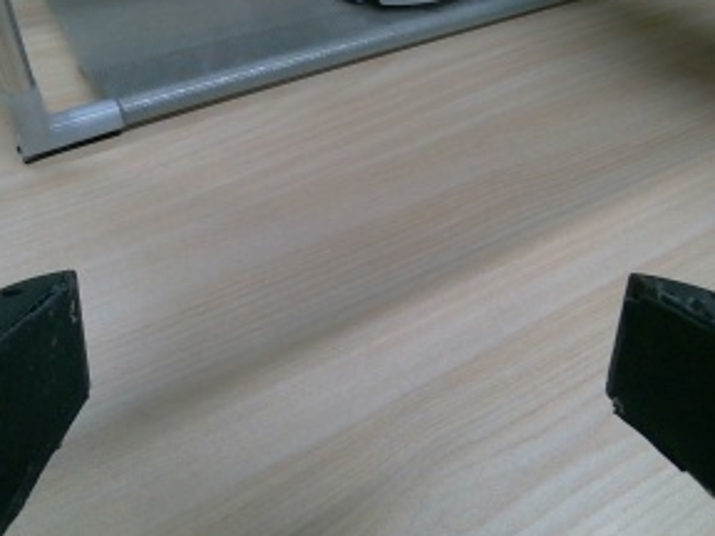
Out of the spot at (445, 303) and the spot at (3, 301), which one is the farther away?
The spot at (445, 303)
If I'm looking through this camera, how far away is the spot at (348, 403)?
About 16.0 cm
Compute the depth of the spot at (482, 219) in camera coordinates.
About 20.8 cm
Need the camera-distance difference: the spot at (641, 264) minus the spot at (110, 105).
About 3.1 cm
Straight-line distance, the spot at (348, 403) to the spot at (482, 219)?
About 9.0 cm
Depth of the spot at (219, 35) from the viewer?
About 22.3 cm
